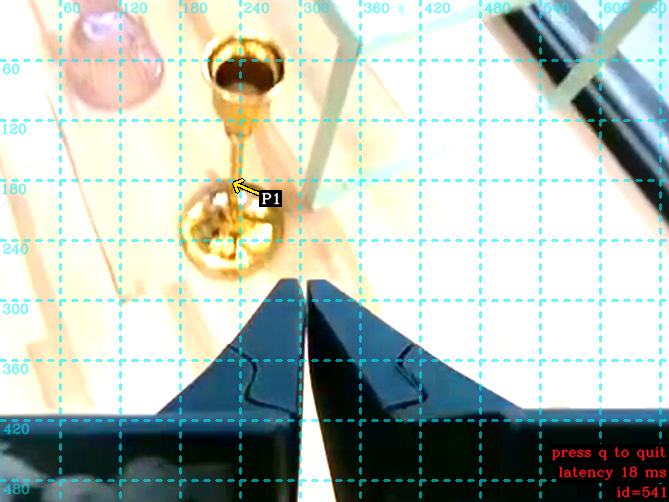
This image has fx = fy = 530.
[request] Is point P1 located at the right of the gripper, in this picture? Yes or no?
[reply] No
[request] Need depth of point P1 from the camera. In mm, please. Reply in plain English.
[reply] Roughly 273 millimetres from the viewpoint.
